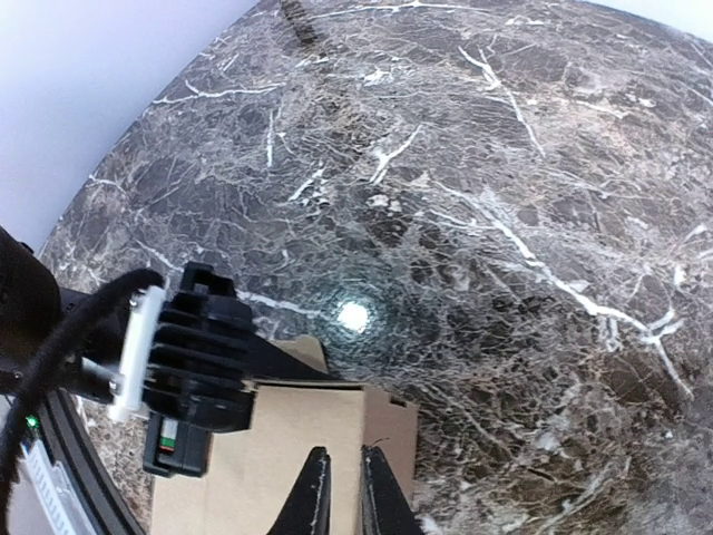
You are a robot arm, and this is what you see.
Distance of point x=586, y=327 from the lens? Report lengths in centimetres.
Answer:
About 19.5 cm.
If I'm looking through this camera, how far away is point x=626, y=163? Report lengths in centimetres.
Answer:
About 22.6 cm.
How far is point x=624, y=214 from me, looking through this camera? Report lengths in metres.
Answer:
About 0.213 m.
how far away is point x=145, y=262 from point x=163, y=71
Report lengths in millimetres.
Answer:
About 400 mm.
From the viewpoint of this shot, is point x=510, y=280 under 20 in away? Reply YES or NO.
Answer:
YES.
